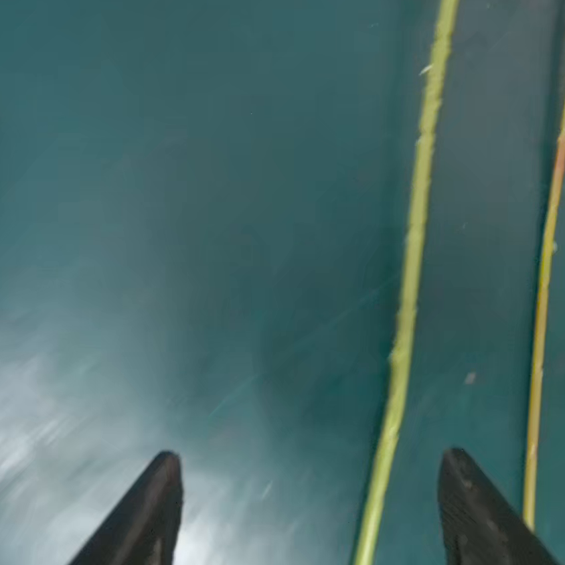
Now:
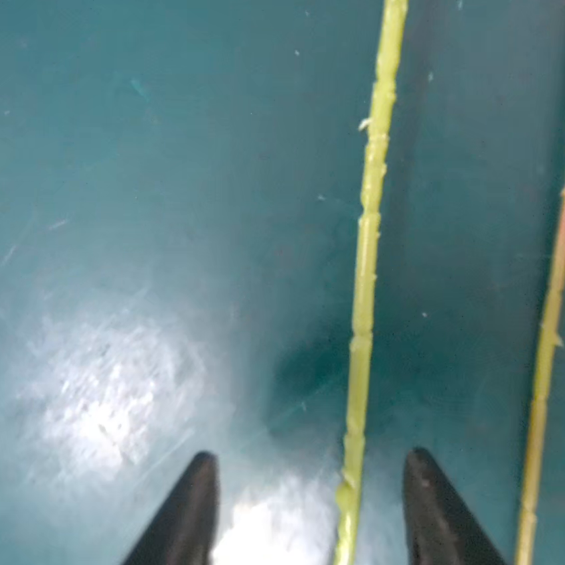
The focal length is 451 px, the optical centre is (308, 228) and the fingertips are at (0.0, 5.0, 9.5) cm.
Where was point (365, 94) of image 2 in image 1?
[428, 48]
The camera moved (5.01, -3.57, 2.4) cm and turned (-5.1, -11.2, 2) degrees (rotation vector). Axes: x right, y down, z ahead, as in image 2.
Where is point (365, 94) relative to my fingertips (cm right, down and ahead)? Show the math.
Match in image 1: (428, 48)
Lens distortion: small
With the camera's turn undone = (428, 48) rotated by (5.1, 11.2, -2) degrees = (529, -23)
Disparity in x = 529 - 365 = 164 px
Pixels from centre = 529 - 308 = 221 px
Depth = (focal length * move right - pixels from centre * move ahead) / disparity = (451 * 5.01 - 221 * 2.4) / 164 = (2259.51 - 530.4) / 164 = 1729.11 / 164 = 10.5 cm
Right of the camera ≈ 1.3 cm
Down from the camera ≈ -2.9 cm
From the fingertips = (right, down, depth) - fingertips = (1.3, -2.9, 10.5) - (0.0, 5.0, 9.5) = (1.3, -7.9, 1.0) cm
If I closed now, would that point be between the fingertips? no
